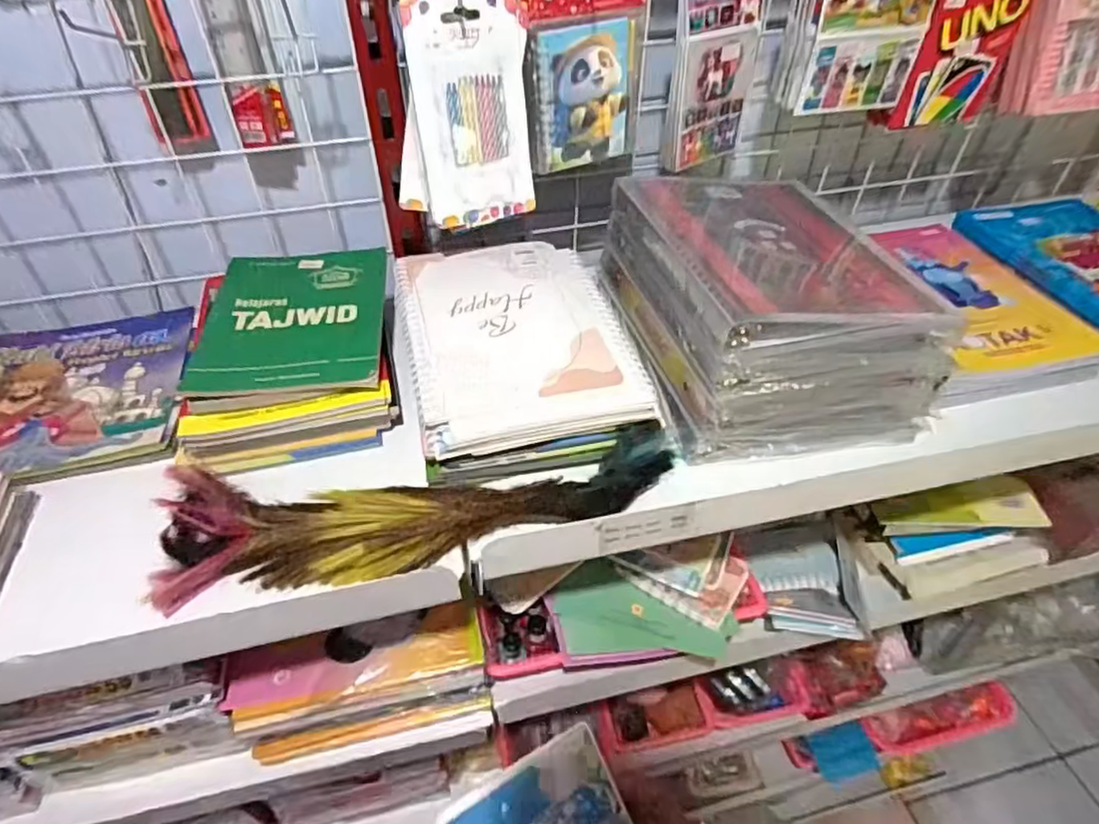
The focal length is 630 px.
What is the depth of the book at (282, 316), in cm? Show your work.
Endpoints: (195, 341), (383, 329)
Physical span ≈ 15.2 cm
Apparent span = sqrt((383 - 195)^2 + (341 - 329)^2) = 188 px
Depth = focal length * physical span / apparent span = 630 * 15.2 / 188 = 50.9 cm
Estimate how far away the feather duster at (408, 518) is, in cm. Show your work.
Endpoints: (159, 542), (674, 455)
Physical span ≈ 34.6 cm
Apparent span = sqrt((674 - 159)^2 + (542 - 455)^2) = 522 px
Depth = focal length * physical span / apparent span = 630 * 34.6 / 522 = 41.8 cm
